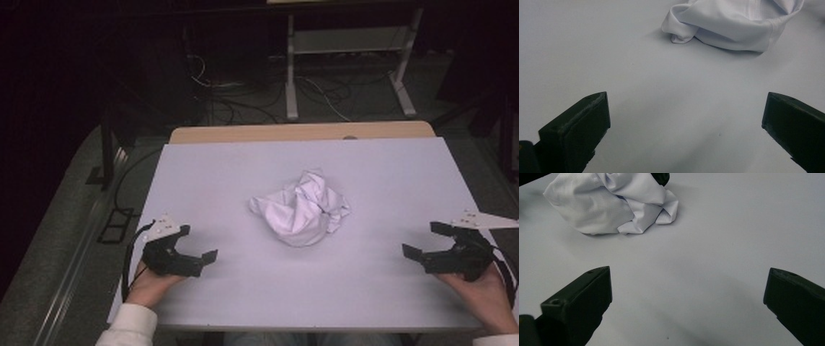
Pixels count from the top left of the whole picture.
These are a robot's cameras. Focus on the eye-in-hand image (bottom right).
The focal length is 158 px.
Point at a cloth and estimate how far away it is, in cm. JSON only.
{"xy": [612, 203], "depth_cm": 22.0}
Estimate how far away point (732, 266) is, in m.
0.179
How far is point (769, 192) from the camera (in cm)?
25.8
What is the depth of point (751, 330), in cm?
13.5
